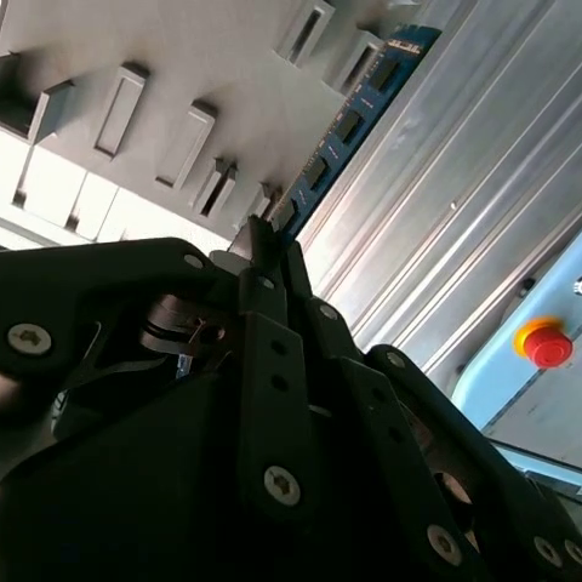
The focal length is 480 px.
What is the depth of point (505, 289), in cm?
37.7
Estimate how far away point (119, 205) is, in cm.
34.6
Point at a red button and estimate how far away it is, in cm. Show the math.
Position in the image: (546, 346)
Endpoints: (532, 332), (563, 363)
Span in pixels = sqrt((563 - 532)**2 + (363 - 332)**2) = 44 px
Real span ~ 3.0 cm
Depth = focal length * real span / span in pixels = 480 * 3.0 / 44 = 32.7 cm
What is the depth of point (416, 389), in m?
0.12
